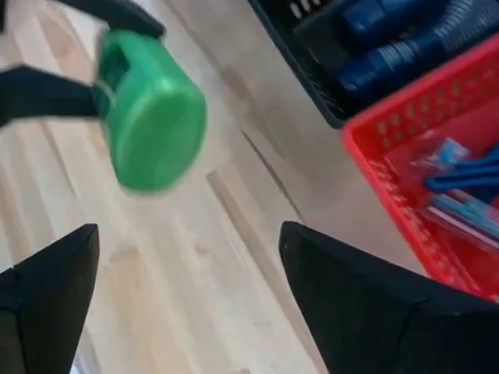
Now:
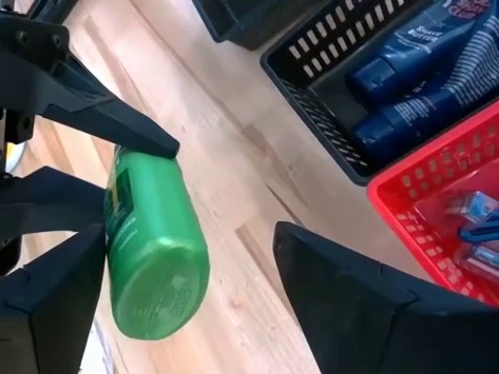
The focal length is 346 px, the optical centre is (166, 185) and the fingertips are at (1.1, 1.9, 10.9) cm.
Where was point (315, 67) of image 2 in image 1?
[303, 7]
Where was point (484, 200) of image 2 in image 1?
[454, 148]
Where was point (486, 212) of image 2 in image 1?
[455, 159]
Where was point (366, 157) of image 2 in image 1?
[344, 103]
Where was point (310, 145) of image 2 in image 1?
[289, 93]
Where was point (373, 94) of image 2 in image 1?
[360, 36]
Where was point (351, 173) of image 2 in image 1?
[329, 115]
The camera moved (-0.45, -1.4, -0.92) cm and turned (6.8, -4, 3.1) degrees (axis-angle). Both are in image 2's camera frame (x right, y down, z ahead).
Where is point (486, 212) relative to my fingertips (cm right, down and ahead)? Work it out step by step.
Match in image 1: (455, 159)
Lens distortion: small
Corrected for the turn = (455, 159) rotated by (-6.8, 4, -3.1) degrees = (496, 183)
Parallax in y = 183 - 212 = -29 px
Pixels from centre = 183 - 185 = -2 px
Depth = (focal length × move down - pixels from centre × move ahead) / parallax = (346 × (-1.4) - (-2) × (-0.92)) / (-29) = (-484.4 - 1.84) / (-29) = -486.24 / (-29) = 16.8 cm
Right of the camera ≈ 15.8 cm
Down from the camera ≈ 1.3 cm
From the fingertips = (right, down, depth) - fingertips = (15.8, 1.3, 16.8) - (1.1, 1.9, 10.9) = (14.7, -0.6, 5.9) cm
If I closed now, would that point be between the fingertips? no
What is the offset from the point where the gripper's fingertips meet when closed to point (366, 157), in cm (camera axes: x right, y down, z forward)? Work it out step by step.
Match in image 1: (344, 103)
Lens distortion: small
Corrected for the turn = (344, 103) rotated by (-6.8, 4, -3.1) degrees = (367, 133)
Parallax in y = 133 - 157 = -24 px
Pixels from centre = 133 - 185 = -52 px
Depth = (focal length × move down - pixels from centre × move ahead) / parallax = (346 × (-1.4) - (-52) × (-0.92)) / (-24) = (-484.4 - 47.84) / (-24) = -532.24 / (-24) = 22.2 cm
Right of the camera ≈ 13.0 cm
Down from the camera ≈ -1.8 cm
From the fingertips = (right, down, depth) - fingertips = (13.0, -1.8, 22.2) - (1.1, 1.9, 10.9) = (11.9, -3.7, 11.3) cm
If I closed now, would that point be between the fingertips? no
